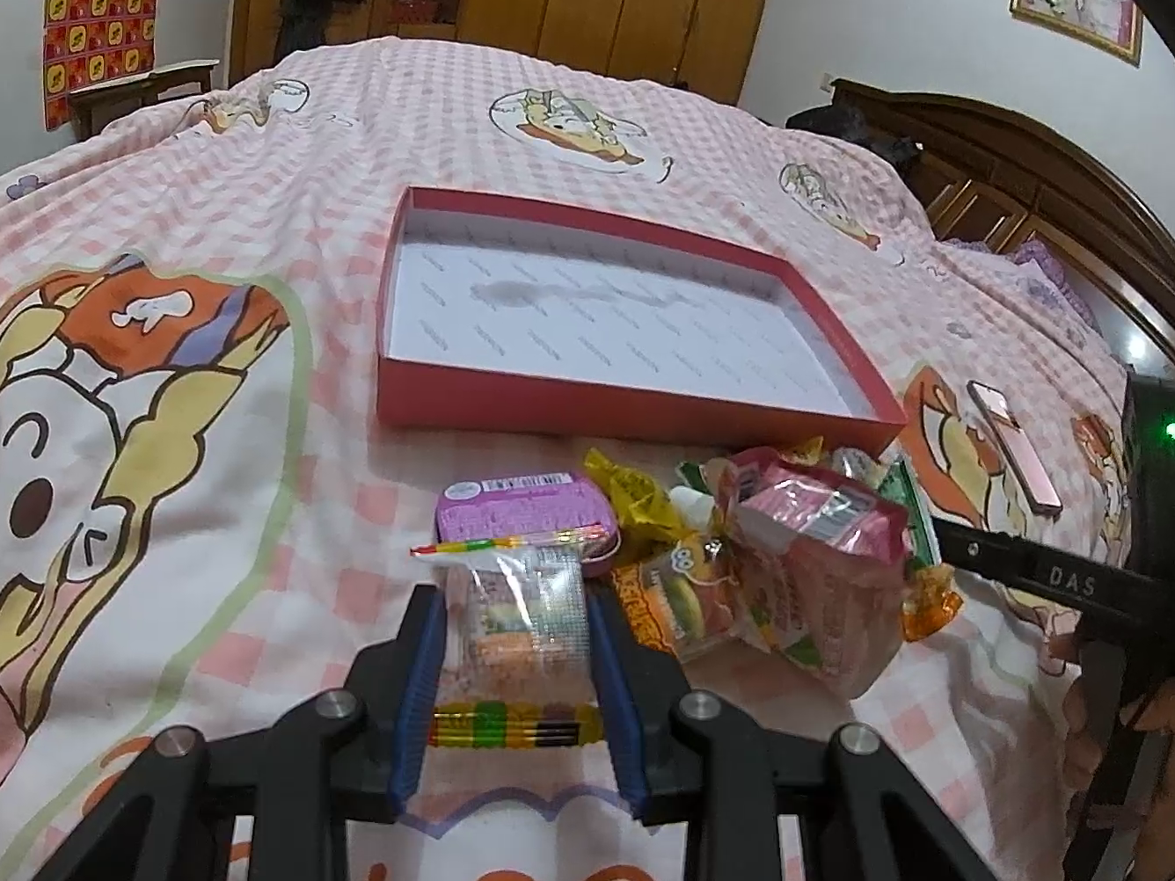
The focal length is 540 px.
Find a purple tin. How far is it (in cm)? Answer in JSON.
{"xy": [521, 506], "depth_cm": 17.8}
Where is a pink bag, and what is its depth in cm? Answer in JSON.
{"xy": [815, 567], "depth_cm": 12.9}
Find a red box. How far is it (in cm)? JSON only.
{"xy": [622, 409], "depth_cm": 21.1}
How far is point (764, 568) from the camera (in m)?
0.145
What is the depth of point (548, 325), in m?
0.272
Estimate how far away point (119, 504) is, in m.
0.153
